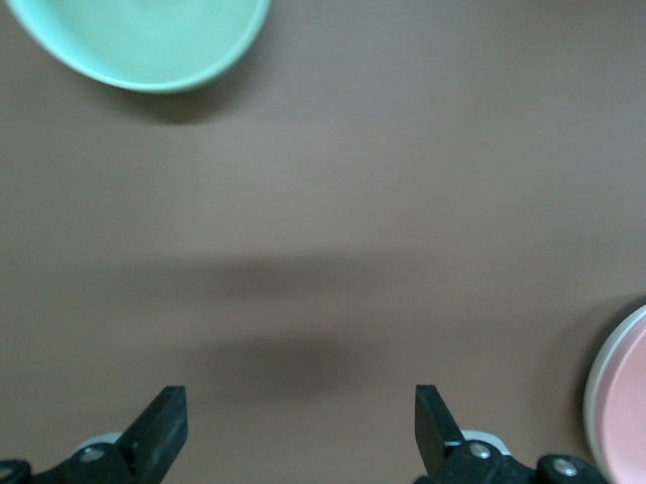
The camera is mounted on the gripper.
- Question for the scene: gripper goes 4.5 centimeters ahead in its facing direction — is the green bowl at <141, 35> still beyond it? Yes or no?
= Yes
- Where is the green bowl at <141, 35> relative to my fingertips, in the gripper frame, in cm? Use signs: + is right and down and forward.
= [-11, -19, 10]
